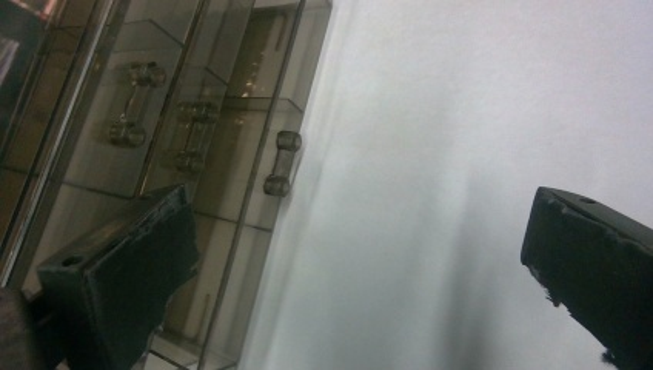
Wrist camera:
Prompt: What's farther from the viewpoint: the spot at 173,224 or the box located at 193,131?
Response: Ranking the spot at 173,224 and the box located at 193,131 by depth, the farther comes out as the box located at 193,131.

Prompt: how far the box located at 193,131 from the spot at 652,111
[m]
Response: Straight-line distance, the box located at 193,131 to the spot at 652,111: 0.20 meters.

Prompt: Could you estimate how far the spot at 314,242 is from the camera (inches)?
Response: From the viewpoint of this photo, the spot at 314,242 is 7 inches away.

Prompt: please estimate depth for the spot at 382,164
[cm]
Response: The distance from the camera to the spot at 382,164 is 17 centimeters.

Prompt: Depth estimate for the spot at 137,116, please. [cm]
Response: The camera sees the spot at 137,116 at a depth of 13 centimeters.

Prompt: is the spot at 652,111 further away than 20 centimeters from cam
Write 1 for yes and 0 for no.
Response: 0

